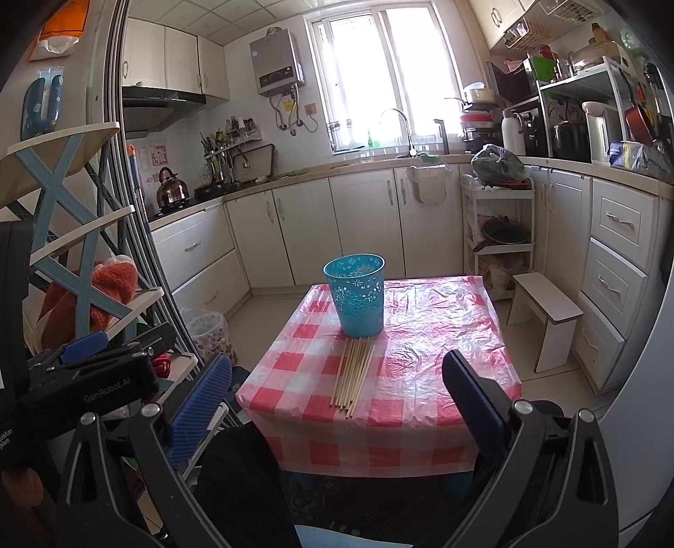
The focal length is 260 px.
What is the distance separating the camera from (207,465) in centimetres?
33.2

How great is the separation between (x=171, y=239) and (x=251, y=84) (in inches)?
60.04

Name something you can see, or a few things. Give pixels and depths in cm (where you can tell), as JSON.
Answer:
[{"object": "bright window", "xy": [379, 76]}, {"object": "small white stool", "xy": [544, 312], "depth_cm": 72.3}]

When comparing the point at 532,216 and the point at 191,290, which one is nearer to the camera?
the point at 532,216

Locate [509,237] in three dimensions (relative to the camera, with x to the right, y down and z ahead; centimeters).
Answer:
(89.5, -23.1, 112.1)

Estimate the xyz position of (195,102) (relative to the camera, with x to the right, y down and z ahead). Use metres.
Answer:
(-0.968, -1.228, 1.252)

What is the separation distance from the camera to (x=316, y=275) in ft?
5.62

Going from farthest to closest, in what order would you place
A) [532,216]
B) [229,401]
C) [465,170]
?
[465,170] → [532,216] → [229,401]

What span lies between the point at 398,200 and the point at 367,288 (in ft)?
3.34

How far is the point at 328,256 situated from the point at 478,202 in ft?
3.16

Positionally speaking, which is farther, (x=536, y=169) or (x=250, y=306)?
(x=250, y=306)

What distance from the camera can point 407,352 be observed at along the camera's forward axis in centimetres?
50.1

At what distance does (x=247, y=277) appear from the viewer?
6.054ft

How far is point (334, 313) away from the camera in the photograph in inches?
27.15

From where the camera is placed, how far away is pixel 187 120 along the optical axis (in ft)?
5.59

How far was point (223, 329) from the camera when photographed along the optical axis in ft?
3.68

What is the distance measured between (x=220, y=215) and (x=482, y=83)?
2.02 m

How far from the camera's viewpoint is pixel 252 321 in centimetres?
158.9
